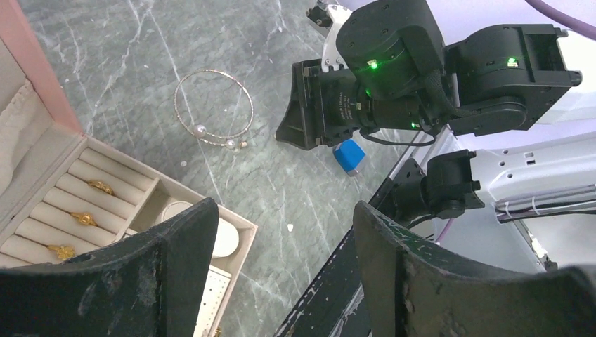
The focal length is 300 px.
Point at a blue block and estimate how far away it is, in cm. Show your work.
Pixel: (348, 154)
Edges: (340, 165), (361, 148)
Size in pixels = √((361 − 340)² + (165 − 148)²) = 27 px
True size ≈ 4.5 cm
Distance from the camera = focal length × true size ÷ size in pixels = 300 × 4.5 ÷ 27 = 50.0 cm
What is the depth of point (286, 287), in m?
0.382
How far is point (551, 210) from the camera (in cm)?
63.0
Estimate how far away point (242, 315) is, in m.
0.344
